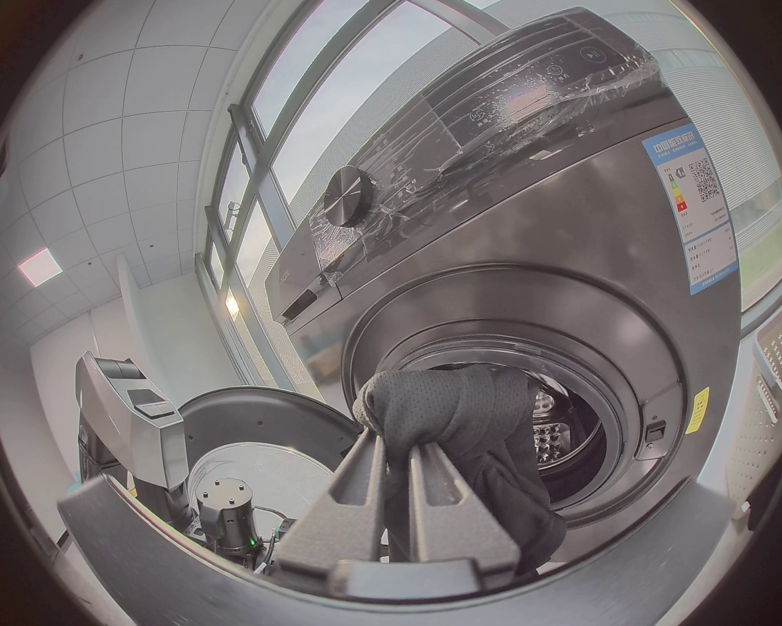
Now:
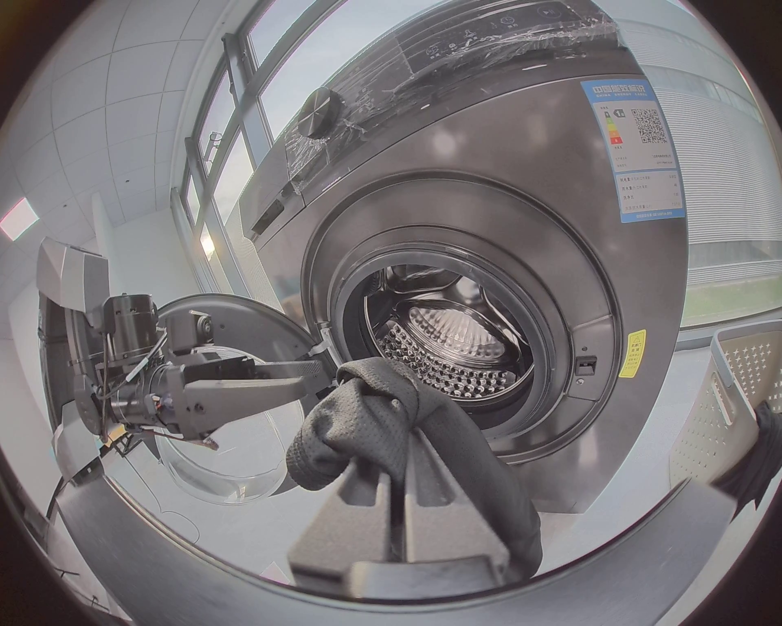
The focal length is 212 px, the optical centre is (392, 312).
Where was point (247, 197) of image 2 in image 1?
[274, 279]
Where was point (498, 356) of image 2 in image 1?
[547, 410]
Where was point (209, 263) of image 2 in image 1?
[234, 324]
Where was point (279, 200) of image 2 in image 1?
[311, 290]
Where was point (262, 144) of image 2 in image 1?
[279, 212]
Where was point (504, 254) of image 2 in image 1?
[577, 344]
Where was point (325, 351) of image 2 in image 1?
hidden
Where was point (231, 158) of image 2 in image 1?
[250, 226]
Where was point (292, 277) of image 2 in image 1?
[329, 364]
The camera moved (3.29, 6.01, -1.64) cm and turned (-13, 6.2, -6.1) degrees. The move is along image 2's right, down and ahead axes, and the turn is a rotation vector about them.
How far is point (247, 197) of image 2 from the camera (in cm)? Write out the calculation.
Same point in image 1: (274, 279)
Lens distortion: too large to triangulate
Depth ≈ 31.9 cm
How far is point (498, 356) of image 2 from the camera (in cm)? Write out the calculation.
Same point in image 1: (547, 410)
Lens distortion: too large to triangulate
Depth ≈ 54.2 cm
